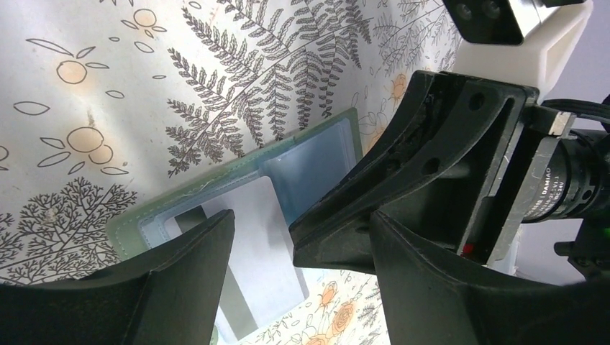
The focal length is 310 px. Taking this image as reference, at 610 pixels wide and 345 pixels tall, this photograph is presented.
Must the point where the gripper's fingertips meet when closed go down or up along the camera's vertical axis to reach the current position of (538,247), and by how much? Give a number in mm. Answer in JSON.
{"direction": "down", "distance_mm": 132}

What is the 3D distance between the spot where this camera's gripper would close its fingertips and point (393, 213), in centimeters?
4.4

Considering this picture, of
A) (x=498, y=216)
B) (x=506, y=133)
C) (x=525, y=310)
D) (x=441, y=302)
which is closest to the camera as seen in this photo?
(x=525, y=310)

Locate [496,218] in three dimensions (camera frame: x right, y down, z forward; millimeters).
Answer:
(93, 21, 150)

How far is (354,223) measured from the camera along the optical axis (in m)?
0.150

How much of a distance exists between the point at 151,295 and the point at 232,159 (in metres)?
0.096

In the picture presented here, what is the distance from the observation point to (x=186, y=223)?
0.145 m

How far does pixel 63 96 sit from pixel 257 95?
81mm

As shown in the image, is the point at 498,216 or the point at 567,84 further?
the point at 567,84

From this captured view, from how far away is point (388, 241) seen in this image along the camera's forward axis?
11.5 centimetres

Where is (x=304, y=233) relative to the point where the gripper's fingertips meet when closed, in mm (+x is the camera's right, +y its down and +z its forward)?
(1, 13, 21)

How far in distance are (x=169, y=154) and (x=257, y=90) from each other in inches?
2.15

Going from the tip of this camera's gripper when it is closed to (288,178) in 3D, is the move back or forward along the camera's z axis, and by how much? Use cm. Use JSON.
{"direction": "forward", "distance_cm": 3.3}

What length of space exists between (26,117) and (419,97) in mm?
167

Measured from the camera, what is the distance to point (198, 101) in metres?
0.140

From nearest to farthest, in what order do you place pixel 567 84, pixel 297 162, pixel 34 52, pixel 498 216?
pixel 34 52, pixel 498 216, pixel 297 162, pixel 567 84

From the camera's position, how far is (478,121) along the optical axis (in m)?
0.127

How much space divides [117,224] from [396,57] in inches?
8.35

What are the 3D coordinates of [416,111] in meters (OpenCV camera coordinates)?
(0.057, -0.034, 0.162)

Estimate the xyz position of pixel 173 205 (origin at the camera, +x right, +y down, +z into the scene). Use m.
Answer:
(-0.062, 0.014, 0.143)

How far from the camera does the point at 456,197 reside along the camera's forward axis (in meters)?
0.149

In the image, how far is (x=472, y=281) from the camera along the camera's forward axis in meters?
0.066

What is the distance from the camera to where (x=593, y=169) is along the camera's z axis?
0.534 feet

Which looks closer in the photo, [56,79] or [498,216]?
[56,79]

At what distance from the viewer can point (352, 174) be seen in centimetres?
17.1

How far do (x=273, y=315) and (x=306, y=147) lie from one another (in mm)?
105
